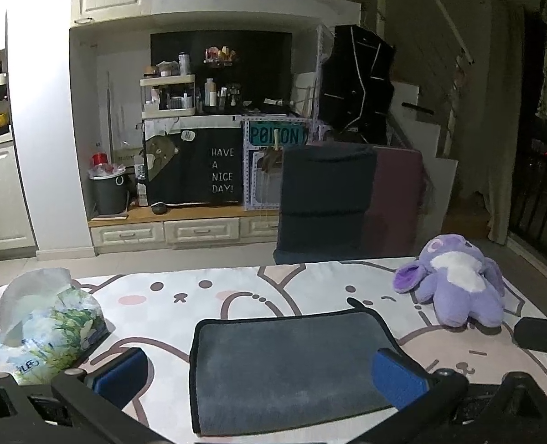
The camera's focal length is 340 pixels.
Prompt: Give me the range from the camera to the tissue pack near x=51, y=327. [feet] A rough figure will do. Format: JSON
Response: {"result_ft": 1}

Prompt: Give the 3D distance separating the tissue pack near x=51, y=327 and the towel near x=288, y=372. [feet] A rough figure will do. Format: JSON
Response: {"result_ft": 1}

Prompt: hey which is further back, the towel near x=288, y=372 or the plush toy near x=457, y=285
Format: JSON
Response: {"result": "plush toy"}

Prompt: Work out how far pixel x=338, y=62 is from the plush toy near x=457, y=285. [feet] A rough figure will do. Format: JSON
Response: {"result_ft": 6}

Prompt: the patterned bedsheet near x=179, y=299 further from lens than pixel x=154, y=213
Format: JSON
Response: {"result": false}

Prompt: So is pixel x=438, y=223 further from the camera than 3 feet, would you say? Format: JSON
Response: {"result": true}

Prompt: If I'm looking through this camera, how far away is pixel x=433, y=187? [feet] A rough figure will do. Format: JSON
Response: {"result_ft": 8}

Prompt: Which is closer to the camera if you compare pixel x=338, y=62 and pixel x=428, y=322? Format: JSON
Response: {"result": "pixel x=428, y=322"}

